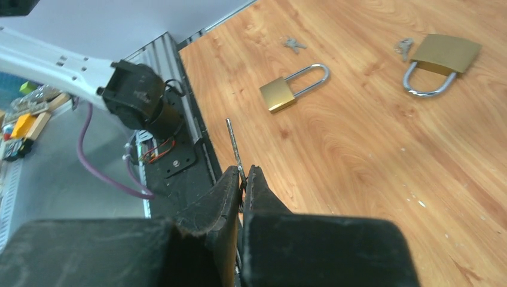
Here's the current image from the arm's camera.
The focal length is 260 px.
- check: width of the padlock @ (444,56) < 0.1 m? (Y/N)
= Y
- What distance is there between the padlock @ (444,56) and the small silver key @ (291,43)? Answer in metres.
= 0.240
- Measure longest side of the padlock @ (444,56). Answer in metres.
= 0.100
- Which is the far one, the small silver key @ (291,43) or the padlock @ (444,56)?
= small silver key
